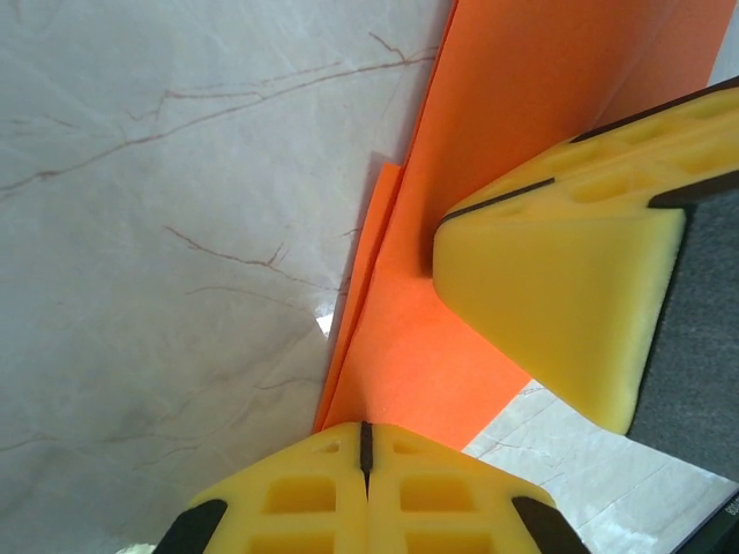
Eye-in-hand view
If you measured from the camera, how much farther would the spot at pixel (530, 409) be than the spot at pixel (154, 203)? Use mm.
Roughly 70 millimetres.
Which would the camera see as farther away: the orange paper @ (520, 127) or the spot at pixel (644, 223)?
The orange paper @ (520, 127).
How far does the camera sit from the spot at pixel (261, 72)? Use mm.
Roughly 62 millimetres.
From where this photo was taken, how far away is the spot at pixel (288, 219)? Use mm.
Roughly 71 millimetres.
